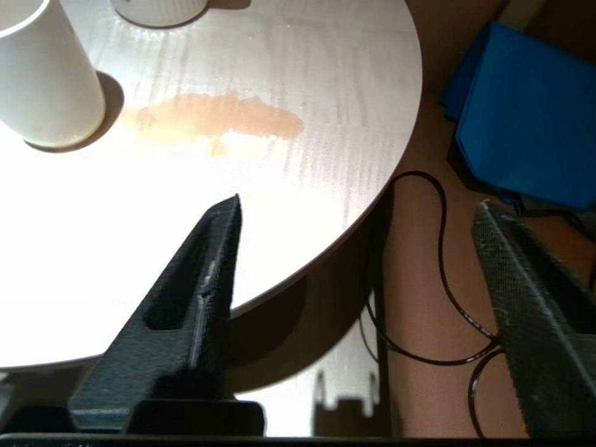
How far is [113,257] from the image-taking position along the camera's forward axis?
10.86 inches

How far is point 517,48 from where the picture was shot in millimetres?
594

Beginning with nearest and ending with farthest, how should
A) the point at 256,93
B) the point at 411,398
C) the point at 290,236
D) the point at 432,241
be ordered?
the point at 290,236 → the point at 256,93 → the point at 411,398 → the point at 432,241

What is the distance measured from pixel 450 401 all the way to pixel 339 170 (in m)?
0.382

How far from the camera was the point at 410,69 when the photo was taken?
1.183 feet

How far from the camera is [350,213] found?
29.2 cm

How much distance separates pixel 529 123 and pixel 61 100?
62.1cm

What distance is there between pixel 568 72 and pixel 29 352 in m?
0.769

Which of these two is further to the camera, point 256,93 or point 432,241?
point 432,241

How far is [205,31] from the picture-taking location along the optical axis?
0.381m

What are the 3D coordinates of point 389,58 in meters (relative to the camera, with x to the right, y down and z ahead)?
(0.086, -0.156, 0.368)

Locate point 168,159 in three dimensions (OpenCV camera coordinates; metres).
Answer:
(-0.098, -0.049, 0.313)

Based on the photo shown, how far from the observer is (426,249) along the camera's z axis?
600 millimetres

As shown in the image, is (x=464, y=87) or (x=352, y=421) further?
(x=464, y=87)

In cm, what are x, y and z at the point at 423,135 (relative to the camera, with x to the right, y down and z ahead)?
(22.6, -15.9, 69.8)

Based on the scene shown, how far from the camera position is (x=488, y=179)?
2.000 feet

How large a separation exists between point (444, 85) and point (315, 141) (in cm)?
56.9

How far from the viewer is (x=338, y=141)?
0.322 m

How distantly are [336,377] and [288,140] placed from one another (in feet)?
1.193

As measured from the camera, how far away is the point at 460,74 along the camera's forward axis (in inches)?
25.64

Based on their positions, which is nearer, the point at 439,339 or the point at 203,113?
the point at 203,113

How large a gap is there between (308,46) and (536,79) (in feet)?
1.428

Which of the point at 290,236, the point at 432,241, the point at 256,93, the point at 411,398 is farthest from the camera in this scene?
the point at 432,241
